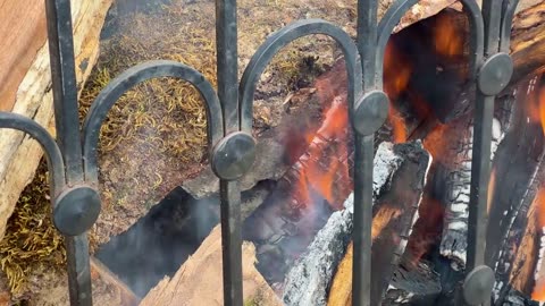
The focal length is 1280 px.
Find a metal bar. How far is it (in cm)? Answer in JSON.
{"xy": [480, 180], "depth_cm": 114.6}
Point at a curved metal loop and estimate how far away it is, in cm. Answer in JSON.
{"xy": [130, 83], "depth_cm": 95.3}
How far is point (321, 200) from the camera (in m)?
1.273
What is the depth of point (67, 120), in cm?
94.5
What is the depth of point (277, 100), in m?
1.207
